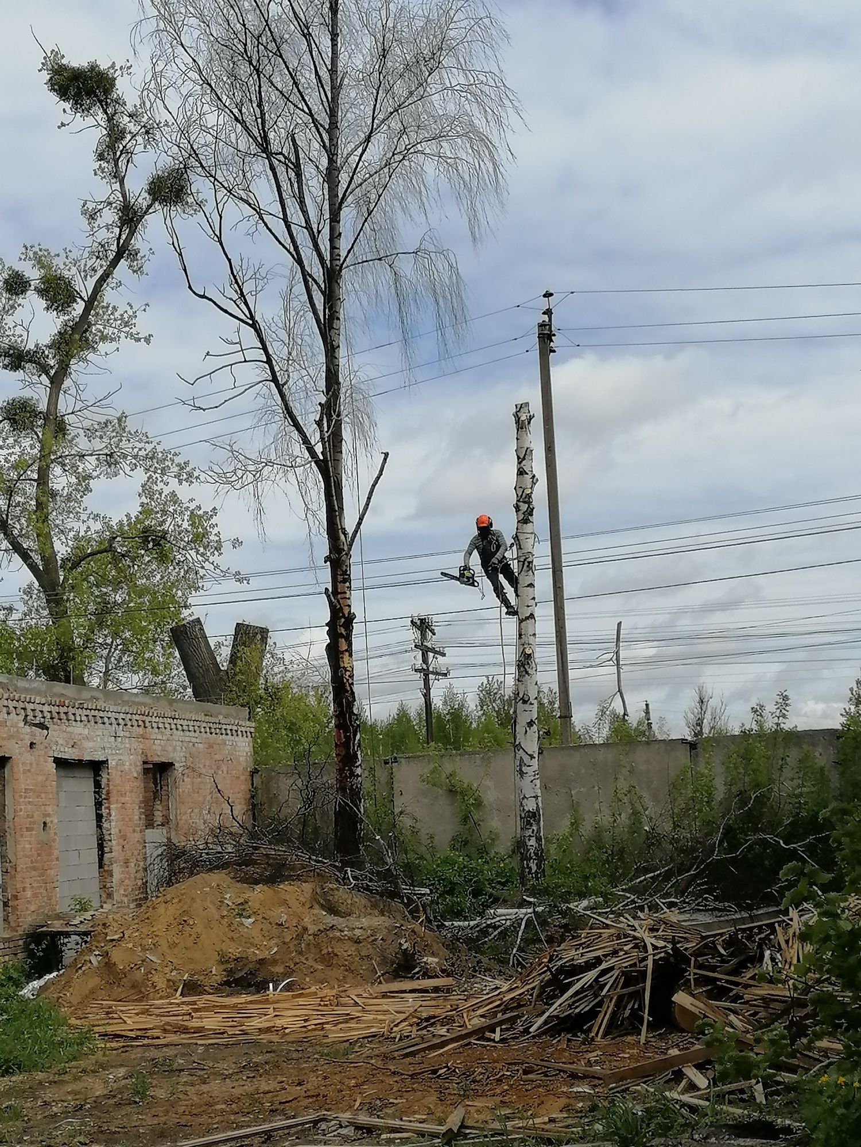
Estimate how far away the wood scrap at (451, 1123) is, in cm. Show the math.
Opposite edges: (463, 1103), (444, 1142)
True size: about 23.7 cm
Size in the image = sqrt((463 - 444)^2 + (1142 - 1103)^2) = 43 px
Focal length: about 1230 px
Distance = focal length * true size / size in the image = 1230 * 23.7 / 43 = 677.9 cm
